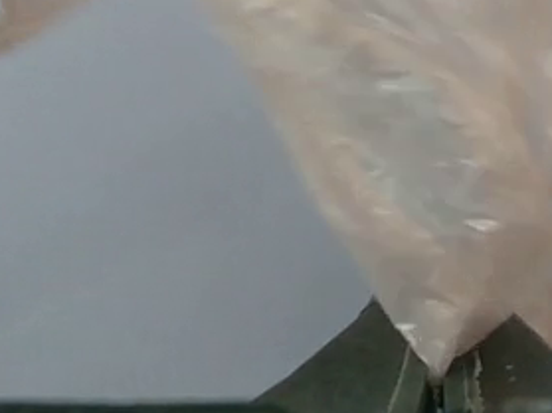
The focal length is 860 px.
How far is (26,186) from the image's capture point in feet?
2.75

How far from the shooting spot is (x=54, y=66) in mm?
821

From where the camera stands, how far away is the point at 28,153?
830mm

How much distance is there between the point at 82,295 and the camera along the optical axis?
894mm

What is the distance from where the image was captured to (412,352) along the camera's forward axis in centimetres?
9.3
